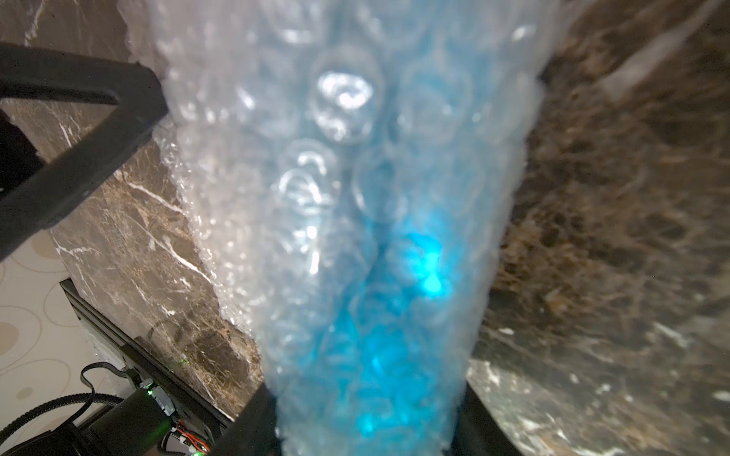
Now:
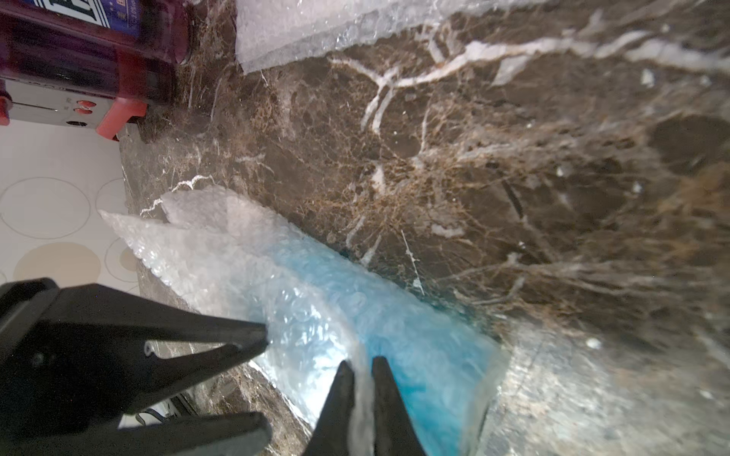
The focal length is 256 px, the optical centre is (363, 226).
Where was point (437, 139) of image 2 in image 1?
out of view
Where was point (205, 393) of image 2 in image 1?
[173, 347]
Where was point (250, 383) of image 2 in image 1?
[247, 340]
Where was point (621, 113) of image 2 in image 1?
out of view
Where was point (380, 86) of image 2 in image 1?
out of view
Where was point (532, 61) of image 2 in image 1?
out of view
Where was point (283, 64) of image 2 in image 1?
out of view
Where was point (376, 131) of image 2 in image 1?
out of view
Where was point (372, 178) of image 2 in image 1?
out of view
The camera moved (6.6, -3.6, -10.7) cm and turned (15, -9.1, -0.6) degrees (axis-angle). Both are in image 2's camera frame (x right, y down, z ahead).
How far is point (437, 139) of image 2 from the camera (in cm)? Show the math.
In image 1: out of view, so can't triangulate
Depth by eye ≈ 12.4 cm
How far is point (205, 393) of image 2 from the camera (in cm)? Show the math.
In image 1: (173, 347)
Lens distortion: small, but non-square pixels can throw off triangulation
Depth by eye ≈ 36.8 cm
